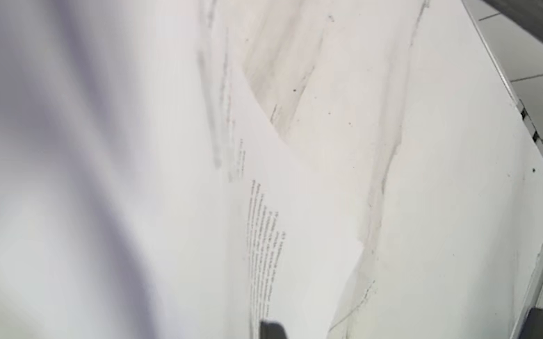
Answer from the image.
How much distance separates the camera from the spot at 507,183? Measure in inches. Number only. 18.0
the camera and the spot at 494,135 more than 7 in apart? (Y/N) Y
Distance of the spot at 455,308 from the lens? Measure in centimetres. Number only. 39.1
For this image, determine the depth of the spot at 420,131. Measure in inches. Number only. 15.2
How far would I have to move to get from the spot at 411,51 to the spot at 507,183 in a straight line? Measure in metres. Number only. 0.161
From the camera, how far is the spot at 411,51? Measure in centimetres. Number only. 38.7
